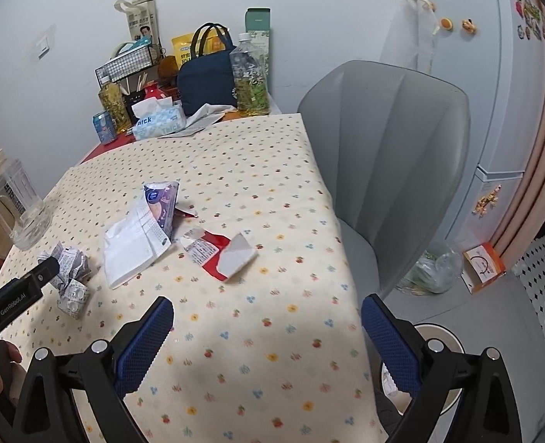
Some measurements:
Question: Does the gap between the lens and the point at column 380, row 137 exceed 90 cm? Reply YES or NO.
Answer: NO.

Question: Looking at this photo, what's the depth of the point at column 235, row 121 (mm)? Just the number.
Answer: 530

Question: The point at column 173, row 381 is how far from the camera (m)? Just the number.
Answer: 0.151

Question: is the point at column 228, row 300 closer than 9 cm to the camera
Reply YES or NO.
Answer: NO.

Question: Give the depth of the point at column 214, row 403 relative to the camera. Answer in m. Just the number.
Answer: 0.139

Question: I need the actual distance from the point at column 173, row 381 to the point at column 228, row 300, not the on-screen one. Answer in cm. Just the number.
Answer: 9.2

